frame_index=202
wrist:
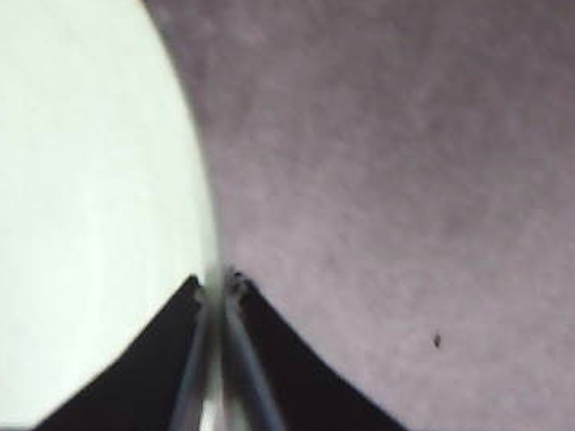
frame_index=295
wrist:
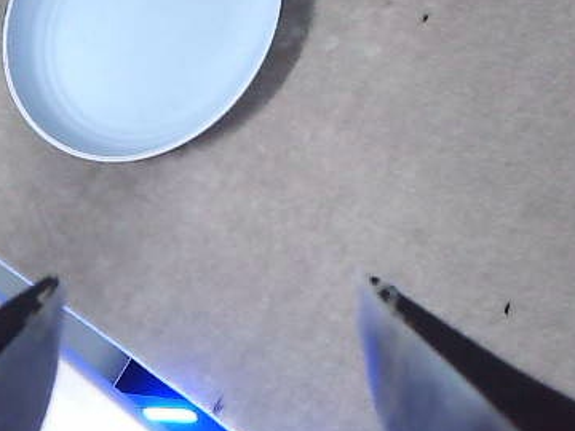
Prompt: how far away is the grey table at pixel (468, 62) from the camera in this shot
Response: I'd estimate 0.403 m.

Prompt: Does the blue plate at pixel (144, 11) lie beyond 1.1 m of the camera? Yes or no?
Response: No

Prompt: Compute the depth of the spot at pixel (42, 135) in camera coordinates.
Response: 0.445 m from the camera.

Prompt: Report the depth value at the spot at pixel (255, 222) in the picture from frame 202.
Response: That's 0.349 m.

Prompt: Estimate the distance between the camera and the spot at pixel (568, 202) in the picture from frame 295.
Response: The depth is 0.378 m.

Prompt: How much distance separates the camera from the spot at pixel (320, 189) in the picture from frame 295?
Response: That's 0.416 m.

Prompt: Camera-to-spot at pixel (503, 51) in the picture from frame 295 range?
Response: It's about 0.399 m away.

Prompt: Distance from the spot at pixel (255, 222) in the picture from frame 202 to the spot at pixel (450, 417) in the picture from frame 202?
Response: About 0.122 m.

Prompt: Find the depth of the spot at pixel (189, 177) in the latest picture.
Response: 0.442 m, roughly.

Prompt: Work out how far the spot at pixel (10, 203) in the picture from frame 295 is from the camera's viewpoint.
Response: Around 0.476 m.

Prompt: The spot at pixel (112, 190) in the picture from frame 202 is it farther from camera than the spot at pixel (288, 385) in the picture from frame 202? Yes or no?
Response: Yes

